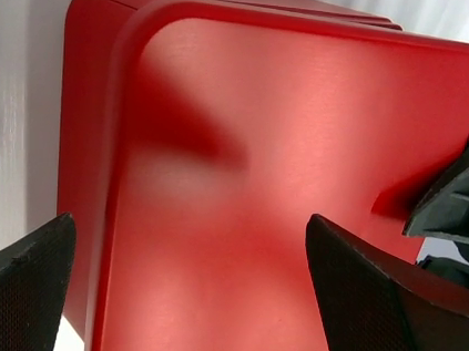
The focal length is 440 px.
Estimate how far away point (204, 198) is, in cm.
16.0
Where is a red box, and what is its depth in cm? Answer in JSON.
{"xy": [228, 114], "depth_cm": 14.8}
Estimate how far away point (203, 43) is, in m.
0.13
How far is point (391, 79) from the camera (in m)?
0.18
